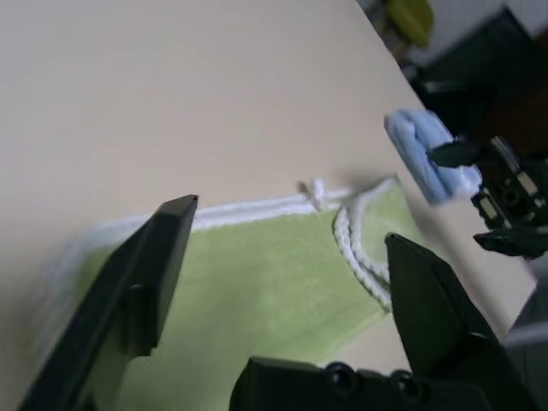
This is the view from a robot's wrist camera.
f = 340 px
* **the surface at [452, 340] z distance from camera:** 8.0 cm.
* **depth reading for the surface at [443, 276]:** 9.7 cm.
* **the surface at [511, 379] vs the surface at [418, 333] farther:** The surface at [418, 333].
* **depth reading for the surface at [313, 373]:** 6.3 cm.
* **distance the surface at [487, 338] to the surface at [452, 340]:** 0.7 cm.
